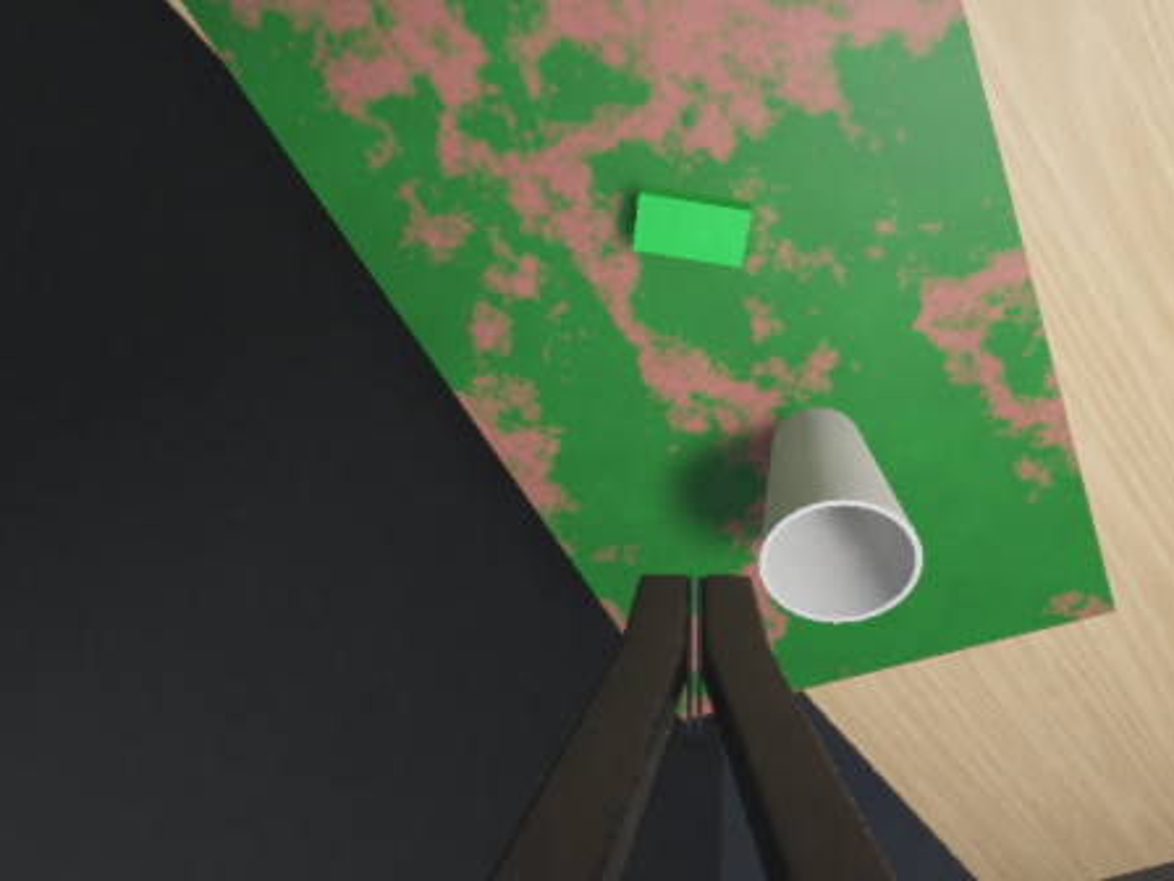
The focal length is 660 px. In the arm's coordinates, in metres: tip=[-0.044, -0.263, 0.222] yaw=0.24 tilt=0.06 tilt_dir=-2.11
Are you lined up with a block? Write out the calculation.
Block: at (693, 226)
Going straight down, the gripper lands at: (720, 237)
Offset right in the picture ≈ -0.014 m
Offset up in the picture ≈ 0.006 m
Picture right, in the arm's axes = (cos(yaw), sin(yaw)) = (cos(0.24), sin(0.24)) = (0.971, 0.238)
Picture up, in the arm's axes = (-sin(yaw), cos(yaw)) = (-0.238, 0.971)
Move = offset right · picture right + offset up · picture up = -0.014 · (0.971, 0.238) + 0.006 · (-0.238, 0.971) = (-0.015, 0.002) m
New position = tip + move = (-0.044, -0.263) + (-0.015, 0.002) = (-0.059, -0.261) m
Length of the move = √((-0.015)² + 0.002²) = 0.015 m
Lined up (within 0.02 m)? 0.015 < 0.02, so yes
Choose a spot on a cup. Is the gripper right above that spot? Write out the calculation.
Cup: at (834, 541)
Going straight down, the gripper lands at: (720, 237)
Offset right in the picture ≈ 0.072 m
Offset up in the picture ≈ -0.171 m
Picture right, in the arm's axes = (cos(yaw), sin(yaw)) = (cos(0.24), sin(0.24)) = (0.971, 0.238)
Picture up, in the arm's axes = (-sin(yaw), cos(yaw)) = (-0.238, 0.971)
Move = offset right · picture right + offset up · picture up = 0.072 · (0.971, 0.238) + (-0.171) · (-0.238, 0.971) = (0.111, -0.149) m
New position = tip + move = (-0.044, -0.263) + (0.111, -0.149) = (0.067, -0.412) m
Length of the move = √(0.111² + (-0.149)²) = 0.186 m
Lined up (within 0.02 m)? 0.186 ≥ 0.02, so no
